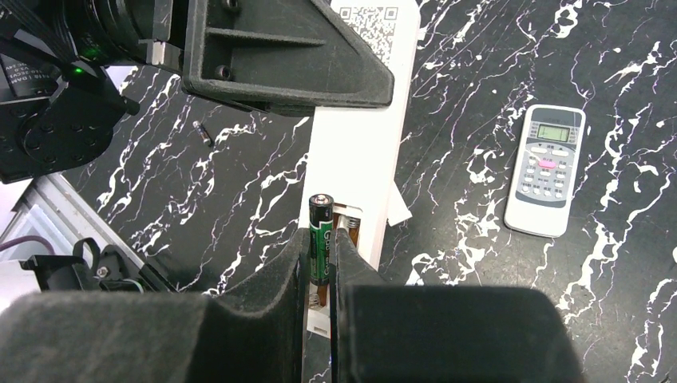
What's the overall length of the white remote control at [548, 151]? Answer in a sentence.
Judging from the image, the white remote control at [548, 151] is about 5.3 inches long.
Quick one: the green battery at [320, 199] or the white remote control at [548, 151], which is farther out from the camera? Answer in a sentence.
Comparing the green battery at [320, 199] and the white remote control at [548, 151], the more distant object is the white remote control.
